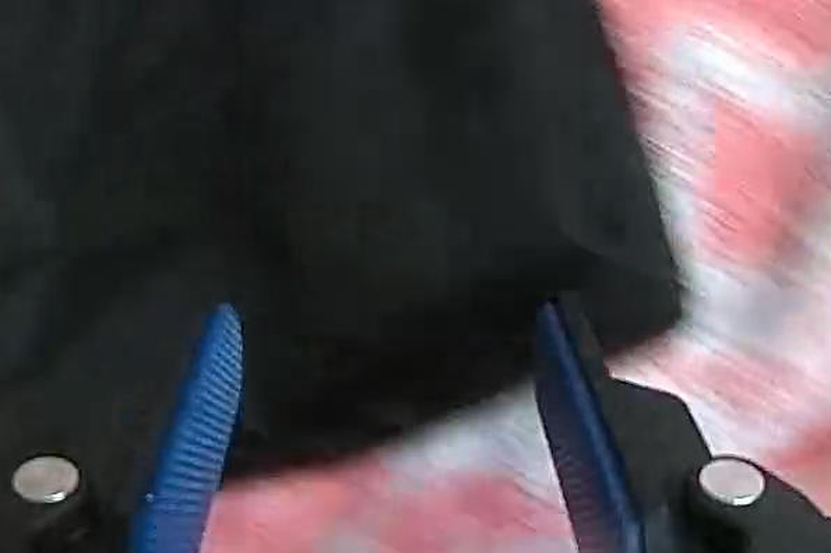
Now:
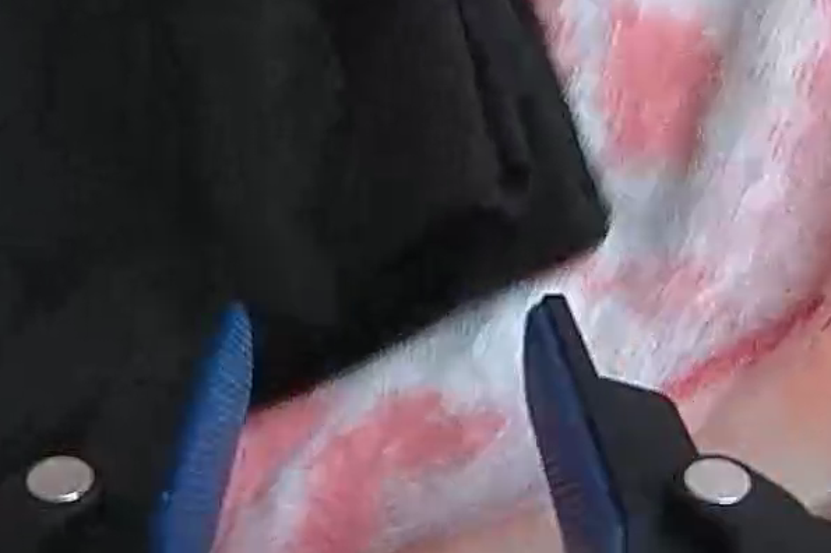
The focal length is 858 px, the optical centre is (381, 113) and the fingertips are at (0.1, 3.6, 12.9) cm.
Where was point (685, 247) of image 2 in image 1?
[773, 344]
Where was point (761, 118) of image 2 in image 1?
out of view
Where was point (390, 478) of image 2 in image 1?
out of view
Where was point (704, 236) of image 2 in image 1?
[793, 335]
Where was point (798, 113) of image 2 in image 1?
out of view
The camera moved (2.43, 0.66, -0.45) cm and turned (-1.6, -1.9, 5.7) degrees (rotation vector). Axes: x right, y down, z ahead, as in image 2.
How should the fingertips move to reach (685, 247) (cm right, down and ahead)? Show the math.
In image 1: (773, 344)
Lens distortion: too large to triangulate
Depth by eye ≈ 13.6 cm
Right of the camera ≈ 5.1 cm
Down from the camera ≈ 2.3 cm
From the fingertips = (right, down, depth) − fingertips = (5.1, 2.3, 13.6) − (0.1, 3.6, 12.9) = (5.0, -1.3, 0.7) cm
If I closed now, would that point be between the fingertips? maybe
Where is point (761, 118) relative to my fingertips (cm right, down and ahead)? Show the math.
In image 1: out of view, so can't triangulate
Depth by eye ≈ 13.2 cm
Right of the camera ≈ 6.3 cm
Down from the camera ≈ 0.1 cm
From the fingertips = (right, down, depth) − fingertips = (6.3, 0.1, 13.2) − (0.1, 3.6, 12.9) = (6.2, -3.5, 0.3) cm
If I closed now, would that point be between the fingertips? no
